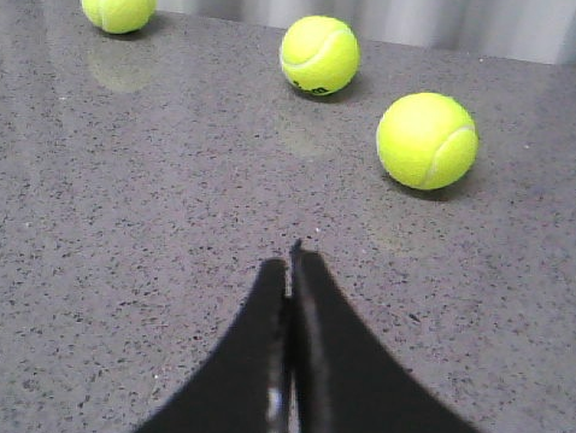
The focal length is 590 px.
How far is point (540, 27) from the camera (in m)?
0.611
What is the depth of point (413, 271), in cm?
35.1
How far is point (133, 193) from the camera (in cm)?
38.6
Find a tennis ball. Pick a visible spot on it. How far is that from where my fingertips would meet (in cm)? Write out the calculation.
Where the fingertips would meet: pixel (297, 299), depth ≈ 11.7 cm
Tennis ball: pixel (425, 133), depth ≈ 38.4 cm
Forward = object depth - fingertip depth = 38.4 - 11.7 = 26.7 cm
Right of the fingertips ≈ 9.0 cm
Down from the fingertips ≈ -3.4 cm
Total distance = √(forward² + right² + down²) = √(26.7² + 9.0² + (-3.4)²) = 28.4 cm
